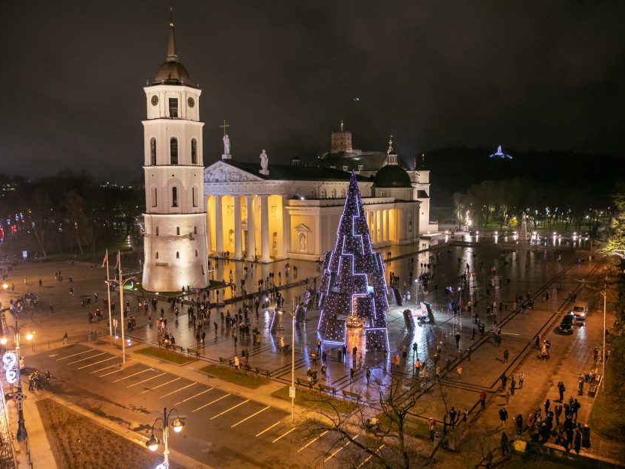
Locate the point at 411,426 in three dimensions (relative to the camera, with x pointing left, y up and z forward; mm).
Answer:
(-3755, -7278, 19829)

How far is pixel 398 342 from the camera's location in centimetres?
3084

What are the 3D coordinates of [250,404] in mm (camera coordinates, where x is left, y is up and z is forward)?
(2639, -7190, 22327)

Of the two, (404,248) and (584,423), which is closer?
(584,423)

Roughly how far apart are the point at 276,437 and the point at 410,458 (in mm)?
4913

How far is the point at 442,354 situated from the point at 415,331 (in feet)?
15.4

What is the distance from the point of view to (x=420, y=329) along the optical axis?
33857 mm

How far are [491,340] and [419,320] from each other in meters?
5.49

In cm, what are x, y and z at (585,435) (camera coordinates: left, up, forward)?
(-950, -701, 1811)

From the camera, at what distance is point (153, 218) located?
1694 inches

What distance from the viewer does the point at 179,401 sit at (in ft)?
74.5

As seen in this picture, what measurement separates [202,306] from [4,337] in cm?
1327

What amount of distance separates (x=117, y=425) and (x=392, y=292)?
26.0 meters

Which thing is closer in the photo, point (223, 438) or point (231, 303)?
point (223, 438)

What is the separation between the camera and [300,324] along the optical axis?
115 ft

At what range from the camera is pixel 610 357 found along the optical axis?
26.5m

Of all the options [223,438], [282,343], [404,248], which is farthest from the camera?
[404,248]

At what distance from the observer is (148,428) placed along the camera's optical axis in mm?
20060

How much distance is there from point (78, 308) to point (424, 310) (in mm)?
26035

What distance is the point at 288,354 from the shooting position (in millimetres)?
29098

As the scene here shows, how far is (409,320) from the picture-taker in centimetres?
3353

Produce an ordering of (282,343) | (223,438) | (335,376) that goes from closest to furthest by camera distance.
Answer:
1. (223,438)
2. (335,376)
3. (282,343)

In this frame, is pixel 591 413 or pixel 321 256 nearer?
pixel 591 413
